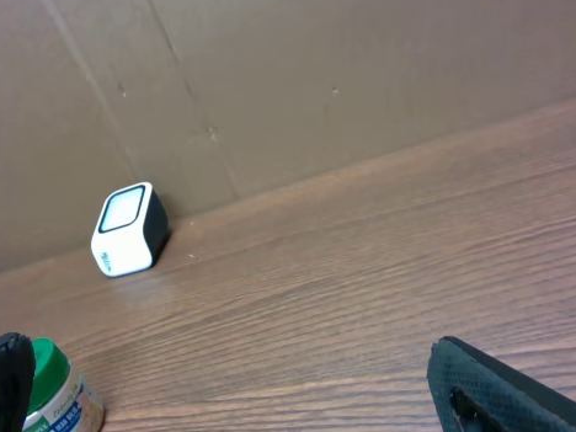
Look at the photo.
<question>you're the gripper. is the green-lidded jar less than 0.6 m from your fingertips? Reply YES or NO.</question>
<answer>YES</answer>
